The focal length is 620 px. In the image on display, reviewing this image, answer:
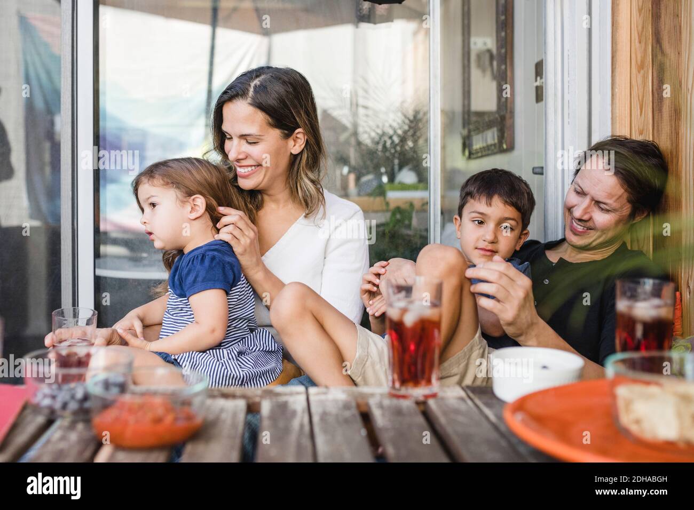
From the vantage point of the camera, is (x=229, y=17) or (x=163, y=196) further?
(x=229, y=17)

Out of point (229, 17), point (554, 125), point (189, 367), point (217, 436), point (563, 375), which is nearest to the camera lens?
point (217, 436)

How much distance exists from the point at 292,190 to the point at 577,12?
131 centimetres

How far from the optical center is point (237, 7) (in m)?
3.09

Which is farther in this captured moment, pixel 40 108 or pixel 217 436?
pixel 40 108

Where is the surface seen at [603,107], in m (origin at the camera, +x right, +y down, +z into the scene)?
(0.94, -0.54, 2.28)

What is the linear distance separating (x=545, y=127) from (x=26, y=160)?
2.24 metres

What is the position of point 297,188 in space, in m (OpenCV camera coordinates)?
(-0.18, -0.24, 2.23)

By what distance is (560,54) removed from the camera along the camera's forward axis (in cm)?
250

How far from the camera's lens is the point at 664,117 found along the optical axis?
1975 mm

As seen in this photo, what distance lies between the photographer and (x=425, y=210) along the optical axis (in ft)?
10.7

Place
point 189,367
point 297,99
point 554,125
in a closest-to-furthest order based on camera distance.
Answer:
point 189,367
point 297,99
point 554,125

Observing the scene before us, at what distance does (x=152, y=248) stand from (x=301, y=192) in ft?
3.53

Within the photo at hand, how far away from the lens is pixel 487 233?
6.54 ft

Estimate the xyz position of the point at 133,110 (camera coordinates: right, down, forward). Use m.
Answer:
(-1.00, -0.68, 2.92)

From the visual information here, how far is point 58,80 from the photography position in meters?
2.72

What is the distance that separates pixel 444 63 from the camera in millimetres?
3322

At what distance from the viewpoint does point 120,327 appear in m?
1.91

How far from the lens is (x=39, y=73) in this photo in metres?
2.70

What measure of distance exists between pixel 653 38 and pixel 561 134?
0.56 metres

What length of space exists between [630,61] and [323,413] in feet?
5.87

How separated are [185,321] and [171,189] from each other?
1.32 ft

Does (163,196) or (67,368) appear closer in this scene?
(67,368)
